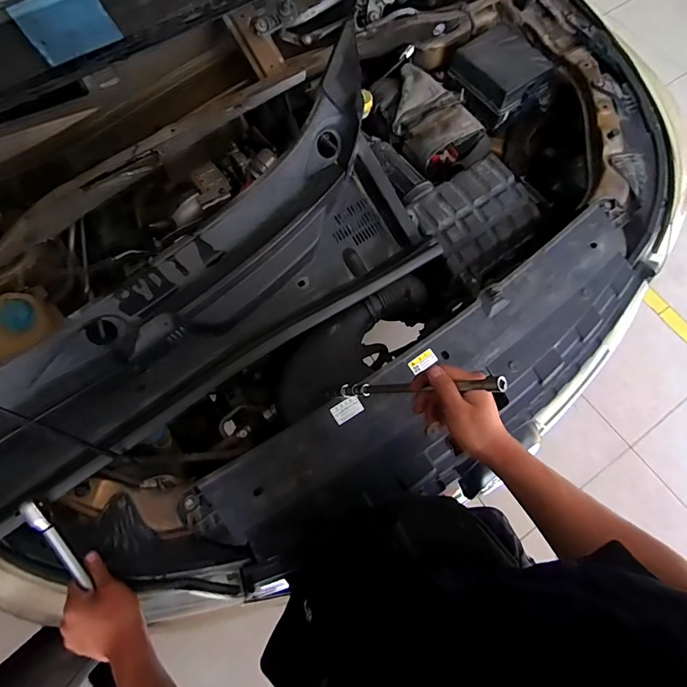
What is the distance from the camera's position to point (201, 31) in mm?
913

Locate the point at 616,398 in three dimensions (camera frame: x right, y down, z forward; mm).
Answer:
(1062, 216, 1612)

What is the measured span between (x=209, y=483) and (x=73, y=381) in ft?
0.812

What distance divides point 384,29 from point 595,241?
0.661m

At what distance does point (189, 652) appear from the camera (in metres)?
1.382

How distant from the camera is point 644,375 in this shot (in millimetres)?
1614

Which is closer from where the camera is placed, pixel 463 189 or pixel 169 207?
pixel 463 189

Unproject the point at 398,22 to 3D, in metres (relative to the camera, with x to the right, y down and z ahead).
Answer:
(0.130, -0.752, 0.969)

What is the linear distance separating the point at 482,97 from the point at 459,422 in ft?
2.874

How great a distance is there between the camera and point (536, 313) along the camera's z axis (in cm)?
76.8

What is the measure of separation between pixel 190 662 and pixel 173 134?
5.177ft

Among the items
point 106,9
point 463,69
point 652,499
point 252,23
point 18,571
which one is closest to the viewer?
point 18,571

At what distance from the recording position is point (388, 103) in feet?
3.191

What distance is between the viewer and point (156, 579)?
0.602 metres

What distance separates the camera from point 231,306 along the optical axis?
25.32 inches

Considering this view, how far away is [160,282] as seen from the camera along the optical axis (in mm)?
592

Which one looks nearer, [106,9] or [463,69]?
[106,9]

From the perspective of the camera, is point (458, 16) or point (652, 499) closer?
point (458, 16)

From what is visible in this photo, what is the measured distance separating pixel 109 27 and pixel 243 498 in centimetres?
88.9

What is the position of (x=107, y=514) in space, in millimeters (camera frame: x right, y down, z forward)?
(-365, 264, 640)

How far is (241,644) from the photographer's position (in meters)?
1.448

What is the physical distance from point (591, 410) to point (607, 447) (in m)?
0.146

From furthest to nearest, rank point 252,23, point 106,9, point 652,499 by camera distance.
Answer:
1. point 652,499
2. point 252,23
3. point 106,9
